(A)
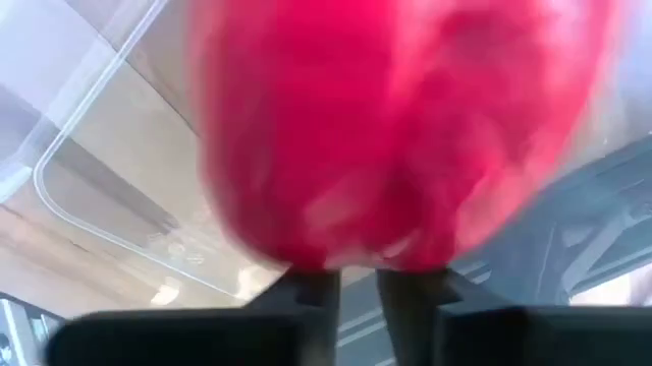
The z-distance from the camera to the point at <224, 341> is 34 millimeters.
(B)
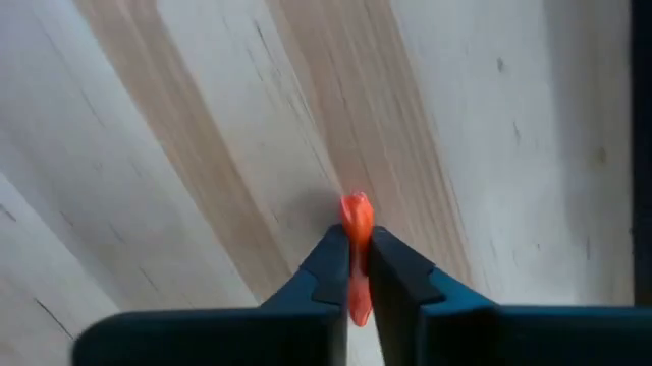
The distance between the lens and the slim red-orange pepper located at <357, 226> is 100 millimeters.
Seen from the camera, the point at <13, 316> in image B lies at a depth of 109 millimeters.
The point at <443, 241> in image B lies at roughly 119 millimeters from the camera.
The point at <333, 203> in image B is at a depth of 108 millimeters.
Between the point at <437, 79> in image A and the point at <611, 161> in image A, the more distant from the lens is the point at <611, 161> in image A.
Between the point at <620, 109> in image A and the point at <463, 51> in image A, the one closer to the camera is the point at <463, 51> in image A.
